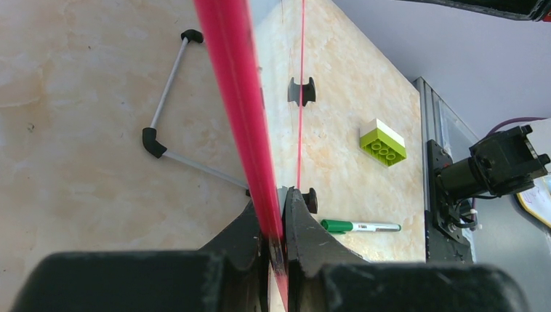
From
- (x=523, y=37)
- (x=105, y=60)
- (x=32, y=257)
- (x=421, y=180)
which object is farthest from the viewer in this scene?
(x=523, y=37)

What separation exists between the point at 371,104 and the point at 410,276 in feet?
1.731

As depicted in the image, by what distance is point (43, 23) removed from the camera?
0.781 feet

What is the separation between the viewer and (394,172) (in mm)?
479

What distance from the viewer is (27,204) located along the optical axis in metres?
0.187

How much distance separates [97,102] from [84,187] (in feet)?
0.227

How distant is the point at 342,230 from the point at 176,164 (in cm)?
18.7

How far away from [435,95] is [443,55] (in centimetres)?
9.6

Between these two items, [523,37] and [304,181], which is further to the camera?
[523,37]

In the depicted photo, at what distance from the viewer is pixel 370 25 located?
2.272 ft

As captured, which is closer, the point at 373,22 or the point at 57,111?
the point at 57,111

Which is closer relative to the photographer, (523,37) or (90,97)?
(90,97)

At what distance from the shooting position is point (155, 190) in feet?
0.785

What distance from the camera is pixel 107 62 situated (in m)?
0.258

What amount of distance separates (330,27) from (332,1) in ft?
0.315

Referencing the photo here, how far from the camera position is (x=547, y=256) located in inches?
30.66

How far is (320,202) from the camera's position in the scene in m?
0.349

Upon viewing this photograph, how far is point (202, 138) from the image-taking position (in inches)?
11.24

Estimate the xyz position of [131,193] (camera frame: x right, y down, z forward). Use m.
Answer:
(-0.105, 0.027, 0.227)

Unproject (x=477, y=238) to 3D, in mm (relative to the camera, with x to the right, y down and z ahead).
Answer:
(367, 150, 564)

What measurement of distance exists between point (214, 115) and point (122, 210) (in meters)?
0.126

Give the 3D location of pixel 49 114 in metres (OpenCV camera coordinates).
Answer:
(-0.156, -0.028, 0.214)

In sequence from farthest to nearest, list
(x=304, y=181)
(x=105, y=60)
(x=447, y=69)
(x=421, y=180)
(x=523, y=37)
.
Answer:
(x=447, y=69) → (x=523, y=37) → (x=421, y=180) → (x=304, y=181) → (x=105, y=60)
